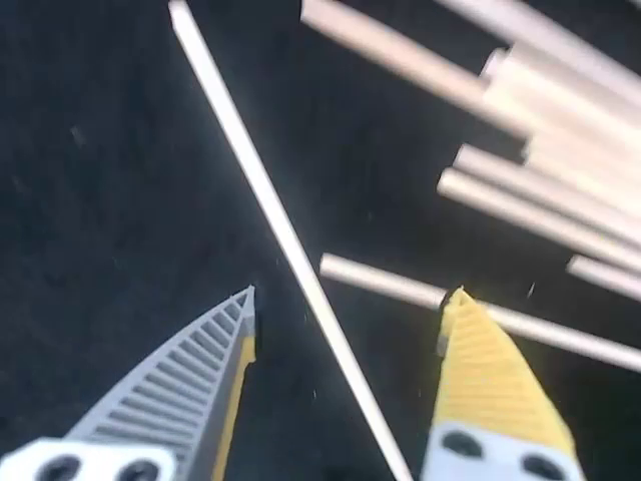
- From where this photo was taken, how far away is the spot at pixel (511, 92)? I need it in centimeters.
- Approximately 14.8 centimeters.
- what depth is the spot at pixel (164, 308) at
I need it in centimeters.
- I'd say 16.0 centimeters.
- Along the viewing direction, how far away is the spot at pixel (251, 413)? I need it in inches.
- The camera is 6.6 inches from the spot at pixel (251, 413).
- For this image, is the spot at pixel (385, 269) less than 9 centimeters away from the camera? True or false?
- false
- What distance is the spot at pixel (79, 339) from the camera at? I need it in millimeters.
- It's 161 millimeters away.
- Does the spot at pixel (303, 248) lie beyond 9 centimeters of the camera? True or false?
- true
